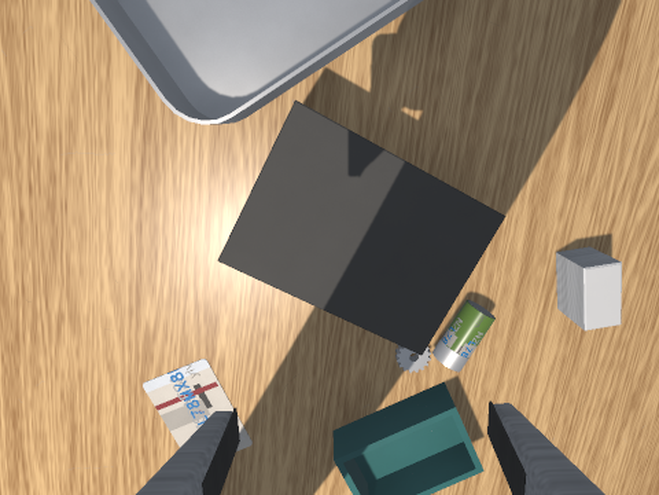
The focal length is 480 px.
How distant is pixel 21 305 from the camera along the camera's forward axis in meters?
0.368

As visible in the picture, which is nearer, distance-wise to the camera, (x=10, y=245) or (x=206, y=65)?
(x=206, y=65)

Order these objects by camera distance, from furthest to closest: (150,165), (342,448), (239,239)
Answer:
(342,448) > (150,165) > (239,239)

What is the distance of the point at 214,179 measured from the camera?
0.345m

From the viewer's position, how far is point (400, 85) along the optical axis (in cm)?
32.8

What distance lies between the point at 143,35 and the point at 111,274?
0.545ft

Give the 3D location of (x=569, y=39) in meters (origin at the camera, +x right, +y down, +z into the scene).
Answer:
(0.167, -0.145, 0.320)

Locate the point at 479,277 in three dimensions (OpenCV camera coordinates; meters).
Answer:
(0.118, 0.023, 0.365)

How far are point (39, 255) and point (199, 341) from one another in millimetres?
127

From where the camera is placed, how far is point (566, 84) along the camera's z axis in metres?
0.328

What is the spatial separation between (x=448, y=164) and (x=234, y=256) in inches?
6.59

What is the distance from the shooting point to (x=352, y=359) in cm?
38.1

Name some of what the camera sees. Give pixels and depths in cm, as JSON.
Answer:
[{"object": "battery", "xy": [463, 336], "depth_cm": 35.0}, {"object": "box", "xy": [359, 231], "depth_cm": 27.9}, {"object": "gear", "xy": [412, 360], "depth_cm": 37.3}, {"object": "tray", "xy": [409, 455], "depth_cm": 40.2}, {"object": "card", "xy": [190, 400], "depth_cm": 38.8}, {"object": "block", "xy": [589, 288], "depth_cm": 32.1}]

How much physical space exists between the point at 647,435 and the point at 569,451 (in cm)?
7.3

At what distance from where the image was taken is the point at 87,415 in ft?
1.284

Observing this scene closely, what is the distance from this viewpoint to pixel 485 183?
0.346 m

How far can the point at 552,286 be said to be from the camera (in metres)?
0.367

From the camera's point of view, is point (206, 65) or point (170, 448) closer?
point (206, 65)
